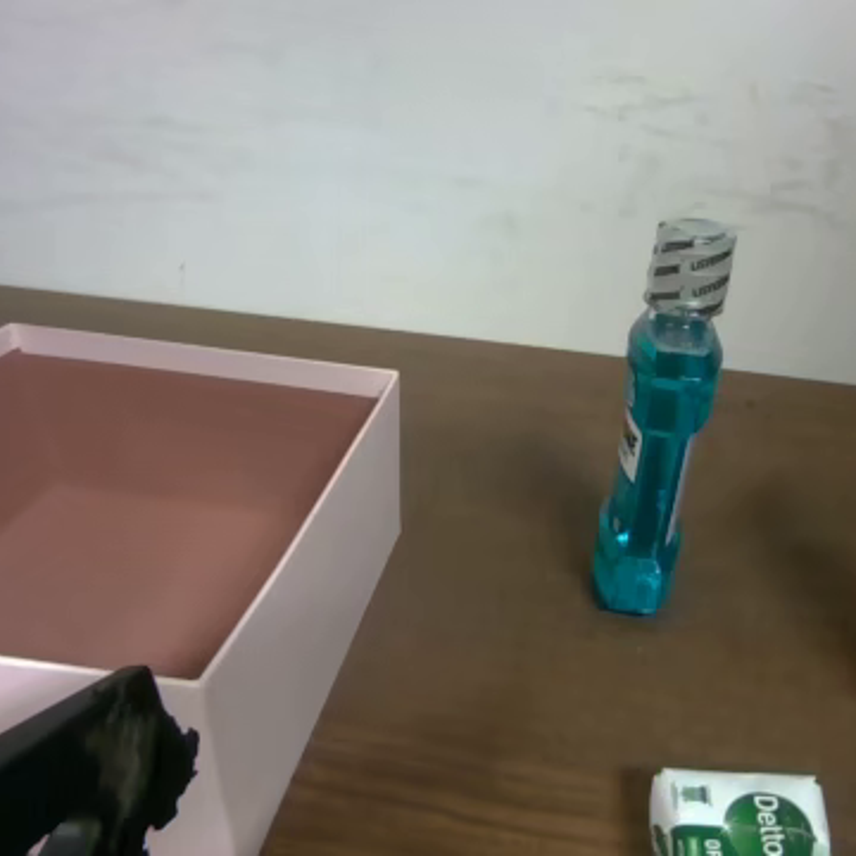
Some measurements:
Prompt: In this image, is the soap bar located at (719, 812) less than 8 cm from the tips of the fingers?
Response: No.

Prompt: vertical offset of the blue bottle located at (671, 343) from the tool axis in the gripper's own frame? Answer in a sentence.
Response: It's 2.4 cm down.

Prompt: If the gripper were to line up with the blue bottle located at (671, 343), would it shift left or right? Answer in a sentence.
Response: The answer is right.

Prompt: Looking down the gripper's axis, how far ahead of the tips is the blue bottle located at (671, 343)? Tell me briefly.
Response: 21.4 cm more.

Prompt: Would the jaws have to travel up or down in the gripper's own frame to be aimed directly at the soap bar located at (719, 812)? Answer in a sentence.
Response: Move the gripper down.

